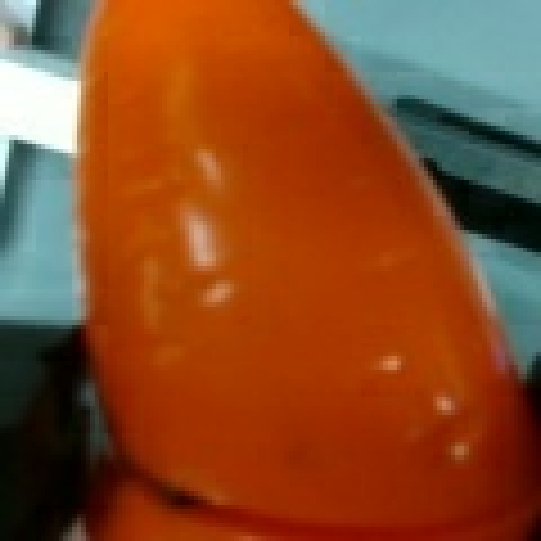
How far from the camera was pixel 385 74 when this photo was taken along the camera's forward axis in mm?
258

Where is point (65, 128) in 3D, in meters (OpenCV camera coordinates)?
(-0.076, -0.055, 0.232)

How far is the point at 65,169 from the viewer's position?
269 millimetres

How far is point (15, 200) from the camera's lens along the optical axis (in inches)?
10.81

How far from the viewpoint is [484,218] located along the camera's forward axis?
23.0cm

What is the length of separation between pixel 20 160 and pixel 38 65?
51mm

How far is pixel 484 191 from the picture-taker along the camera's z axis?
8.88 inches

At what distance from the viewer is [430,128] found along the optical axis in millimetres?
214

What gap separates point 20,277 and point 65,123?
8.3 centimetres

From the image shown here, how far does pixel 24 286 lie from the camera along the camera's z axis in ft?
0.94

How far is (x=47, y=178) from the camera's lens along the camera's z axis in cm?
27.1

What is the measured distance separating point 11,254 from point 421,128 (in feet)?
0.57

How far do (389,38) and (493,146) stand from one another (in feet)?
0.21

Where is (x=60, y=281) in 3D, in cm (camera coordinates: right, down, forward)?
(-9.6, -0.4, 28.4)

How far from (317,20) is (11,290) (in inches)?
6.50

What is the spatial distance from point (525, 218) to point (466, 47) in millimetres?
73

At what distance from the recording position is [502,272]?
28.8 cm

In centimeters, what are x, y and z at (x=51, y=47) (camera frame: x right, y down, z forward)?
(-8.6, -8.7, 24.7)
